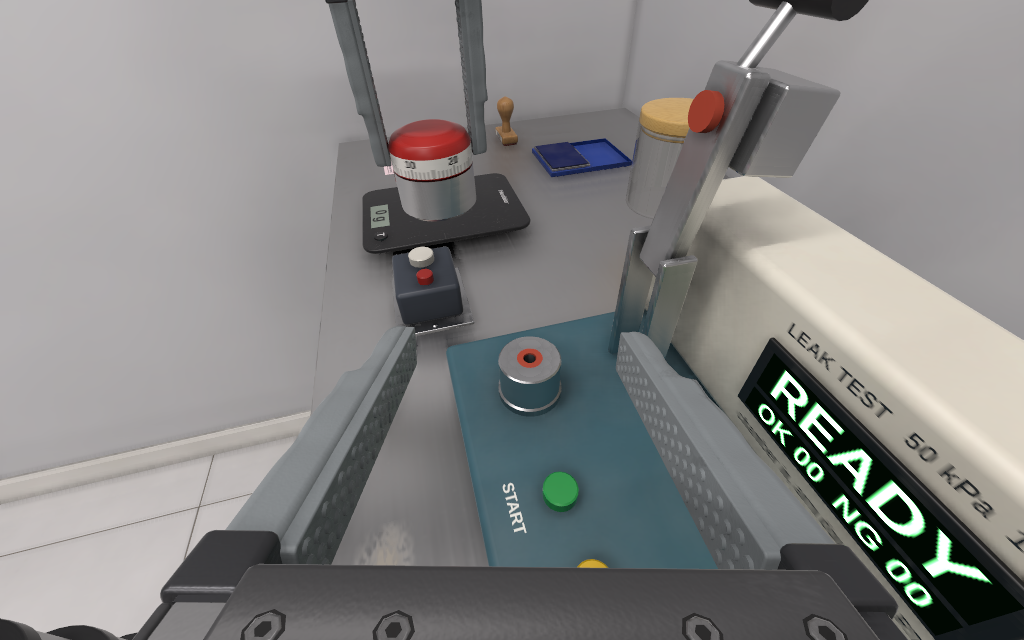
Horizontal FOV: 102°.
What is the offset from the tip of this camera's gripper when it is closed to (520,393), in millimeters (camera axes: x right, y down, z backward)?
(3, 38, -110)

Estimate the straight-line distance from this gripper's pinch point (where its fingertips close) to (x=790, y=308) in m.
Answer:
0.148

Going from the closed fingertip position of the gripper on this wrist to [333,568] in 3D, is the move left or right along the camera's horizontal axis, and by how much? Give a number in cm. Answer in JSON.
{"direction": "left", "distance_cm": 2.6}

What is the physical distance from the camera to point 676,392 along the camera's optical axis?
12.2cm

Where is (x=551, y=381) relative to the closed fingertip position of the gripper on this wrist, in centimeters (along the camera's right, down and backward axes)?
(2.4, 2.9, -10.8)

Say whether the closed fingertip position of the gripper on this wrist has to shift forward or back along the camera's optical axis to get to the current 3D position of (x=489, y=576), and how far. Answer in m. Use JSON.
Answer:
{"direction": "back", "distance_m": 0.112}

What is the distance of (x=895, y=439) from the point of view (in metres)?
0.174

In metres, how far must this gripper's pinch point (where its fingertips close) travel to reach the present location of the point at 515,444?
0.130

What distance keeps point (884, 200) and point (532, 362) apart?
1.494ft

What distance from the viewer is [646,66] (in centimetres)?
82.8

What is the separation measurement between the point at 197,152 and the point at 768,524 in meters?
1.030

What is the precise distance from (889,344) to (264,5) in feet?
3.028

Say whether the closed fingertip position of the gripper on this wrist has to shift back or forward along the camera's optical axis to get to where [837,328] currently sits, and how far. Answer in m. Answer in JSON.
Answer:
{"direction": "forward", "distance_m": 0.025}

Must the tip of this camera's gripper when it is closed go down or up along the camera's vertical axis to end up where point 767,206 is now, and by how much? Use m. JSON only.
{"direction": "up", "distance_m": 0.085}

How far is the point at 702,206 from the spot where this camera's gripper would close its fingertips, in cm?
13.1

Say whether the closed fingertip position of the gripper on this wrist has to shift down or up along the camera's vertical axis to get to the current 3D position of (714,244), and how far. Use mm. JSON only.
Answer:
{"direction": "up", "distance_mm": 58}

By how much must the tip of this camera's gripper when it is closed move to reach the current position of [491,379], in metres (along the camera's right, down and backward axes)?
(-0.018, 0.034, -0.150)

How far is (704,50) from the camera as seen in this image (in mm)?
669

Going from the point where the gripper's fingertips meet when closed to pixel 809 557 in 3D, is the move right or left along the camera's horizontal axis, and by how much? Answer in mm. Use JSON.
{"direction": "right", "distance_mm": 48}

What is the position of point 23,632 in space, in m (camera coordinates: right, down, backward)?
(-0.380, 0.243, -0.324)
